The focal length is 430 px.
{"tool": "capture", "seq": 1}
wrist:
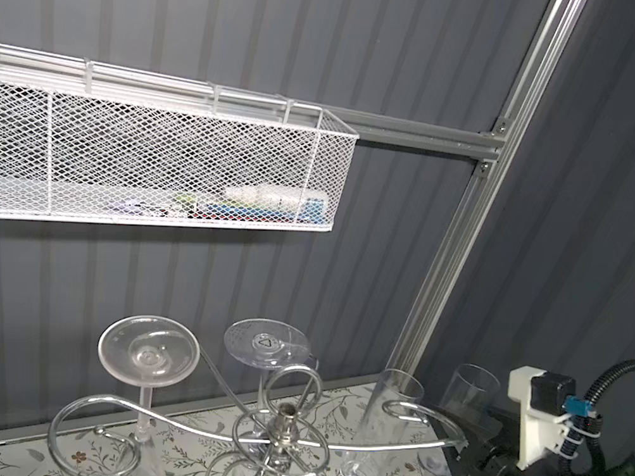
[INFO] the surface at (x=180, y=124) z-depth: 15.9 inches.
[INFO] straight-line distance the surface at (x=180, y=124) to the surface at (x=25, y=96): 5.6 inches.
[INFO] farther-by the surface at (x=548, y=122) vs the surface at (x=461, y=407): 9.7 inches.
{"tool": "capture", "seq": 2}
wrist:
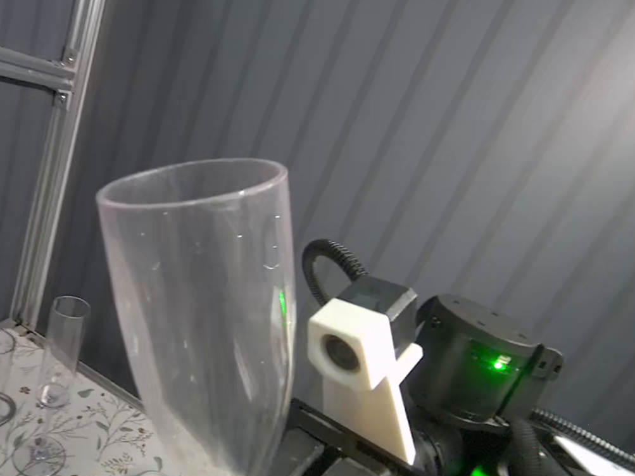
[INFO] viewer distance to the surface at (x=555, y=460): 12.7 inches.
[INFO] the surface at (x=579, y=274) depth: 25.6 inches.
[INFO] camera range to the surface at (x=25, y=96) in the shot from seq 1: 11.7 inches.
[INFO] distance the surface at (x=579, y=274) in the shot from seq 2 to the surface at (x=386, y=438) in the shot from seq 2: 20.2 inches.
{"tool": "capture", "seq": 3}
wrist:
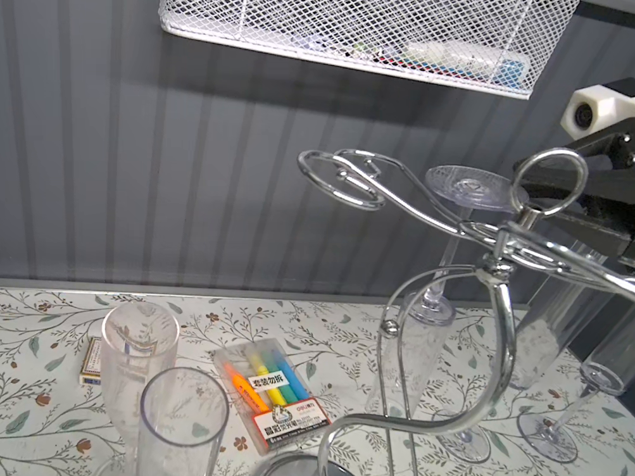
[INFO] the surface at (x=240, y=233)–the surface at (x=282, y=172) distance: 4.2 inches.
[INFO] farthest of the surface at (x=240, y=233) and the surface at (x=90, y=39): The surface at (x=240, y=233).
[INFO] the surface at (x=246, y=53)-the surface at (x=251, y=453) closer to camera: The surface at (x=251, y=453).
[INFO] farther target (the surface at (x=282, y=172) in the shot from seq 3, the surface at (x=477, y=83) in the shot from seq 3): The surface at (x=282, y=172) in the shot from seq 3.
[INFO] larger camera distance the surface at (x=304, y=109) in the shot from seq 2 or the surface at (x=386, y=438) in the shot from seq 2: The surface at (x=304, y=109) in the shot from seq 2.
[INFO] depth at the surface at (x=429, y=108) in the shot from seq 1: 28.5 inches.
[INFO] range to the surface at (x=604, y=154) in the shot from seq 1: 28.8 inches.
